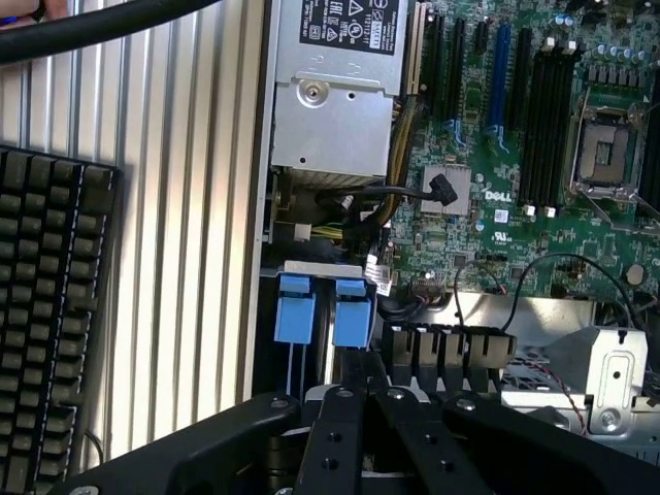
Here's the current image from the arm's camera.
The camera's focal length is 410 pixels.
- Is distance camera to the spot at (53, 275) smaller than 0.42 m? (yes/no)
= yes
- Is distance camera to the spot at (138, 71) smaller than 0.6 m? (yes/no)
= yes
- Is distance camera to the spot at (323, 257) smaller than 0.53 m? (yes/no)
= yes
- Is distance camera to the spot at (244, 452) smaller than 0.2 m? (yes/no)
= yes
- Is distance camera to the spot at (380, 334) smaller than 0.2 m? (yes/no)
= no
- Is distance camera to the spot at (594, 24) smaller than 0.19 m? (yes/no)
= no
